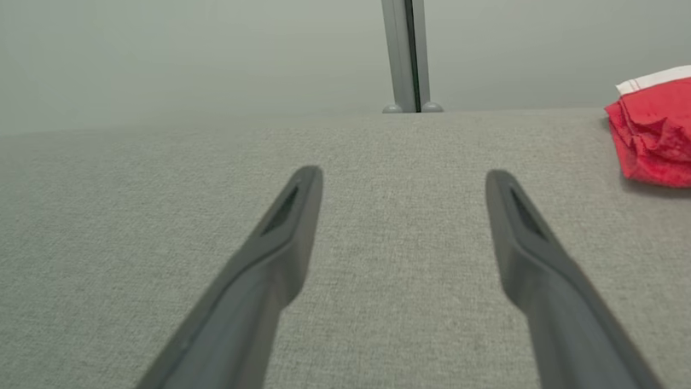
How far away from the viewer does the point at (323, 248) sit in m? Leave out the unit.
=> 0.262
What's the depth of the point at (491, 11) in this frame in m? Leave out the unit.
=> 0.572
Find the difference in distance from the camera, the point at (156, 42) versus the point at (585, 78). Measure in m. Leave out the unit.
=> 0.176
